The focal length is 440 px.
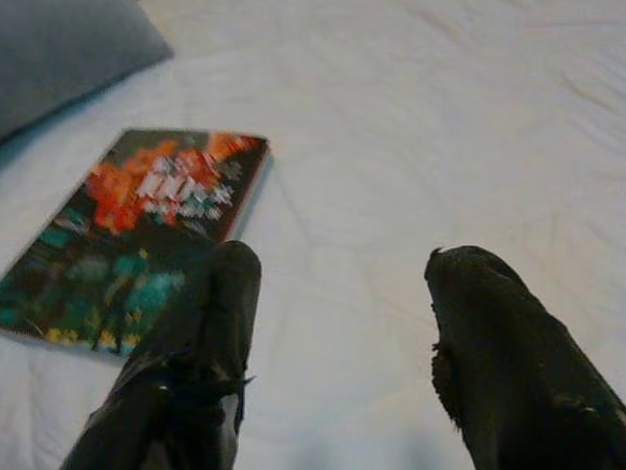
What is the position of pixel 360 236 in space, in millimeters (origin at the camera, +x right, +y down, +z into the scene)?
(33, 1, 301)

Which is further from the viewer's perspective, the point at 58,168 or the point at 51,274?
the point at 58,168

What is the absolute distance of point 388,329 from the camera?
0.842 ft

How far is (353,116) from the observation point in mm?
387

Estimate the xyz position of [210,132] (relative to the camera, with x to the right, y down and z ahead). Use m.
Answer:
(-0.087, -0.086, 0.368)

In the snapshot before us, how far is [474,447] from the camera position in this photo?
0.077 m

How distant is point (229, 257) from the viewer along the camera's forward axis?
8.9 cm

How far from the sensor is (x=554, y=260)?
0.923 ft

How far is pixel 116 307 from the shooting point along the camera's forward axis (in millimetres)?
269

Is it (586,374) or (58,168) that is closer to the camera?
(586,374)

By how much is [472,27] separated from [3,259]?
1.647ft

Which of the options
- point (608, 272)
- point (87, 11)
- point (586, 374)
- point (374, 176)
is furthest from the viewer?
point (87, 11)

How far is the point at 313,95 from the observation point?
1.351ft

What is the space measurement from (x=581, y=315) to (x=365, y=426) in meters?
0.144

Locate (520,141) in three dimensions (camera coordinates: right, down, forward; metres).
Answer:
(0.171, -0.077, 0.357)

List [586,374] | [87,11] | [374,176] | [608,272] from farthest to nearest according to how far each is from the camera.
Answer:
[87,11] → [374,176] → [608,272] → [586,374]

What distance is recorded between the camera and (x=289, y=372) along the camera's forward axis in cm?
24.4

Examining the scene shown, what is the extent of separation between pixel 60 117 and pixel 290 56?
23.5 cm

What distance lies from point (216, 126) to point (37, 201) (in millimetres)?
152

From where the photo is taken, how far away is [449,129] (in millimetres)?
370

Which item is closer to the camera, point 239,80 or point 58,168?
point 58,168

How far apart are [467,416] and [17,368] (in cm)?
26.5

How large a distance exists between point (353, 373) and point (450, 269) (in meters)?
0.167
